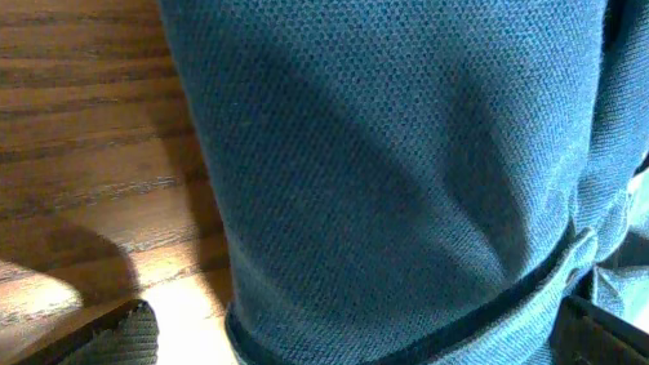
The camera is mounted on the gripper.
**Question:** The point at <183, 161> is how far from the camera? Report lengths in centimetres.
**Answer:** 10.7 cm

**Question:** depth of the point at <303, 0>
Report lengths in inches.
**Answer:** 2.6 in

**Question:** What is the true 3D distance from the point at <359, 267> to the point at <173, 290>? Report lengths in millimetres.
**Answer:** 52 mm

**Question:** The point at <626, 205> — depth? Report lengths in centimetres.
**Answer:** 17.6 cm

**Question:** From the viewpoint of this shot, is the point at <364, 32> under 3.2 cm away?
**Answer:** no

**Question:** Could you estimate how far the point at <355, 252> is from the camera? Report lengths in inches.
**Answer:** 3.4 in

